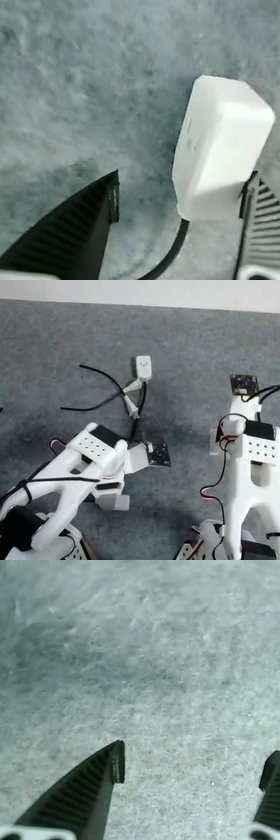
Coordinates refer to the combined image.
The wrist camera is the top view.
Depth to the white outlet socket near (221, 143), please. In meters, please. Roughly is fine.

around 0.10m

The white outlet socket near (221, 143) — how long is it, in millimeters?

around 53mm

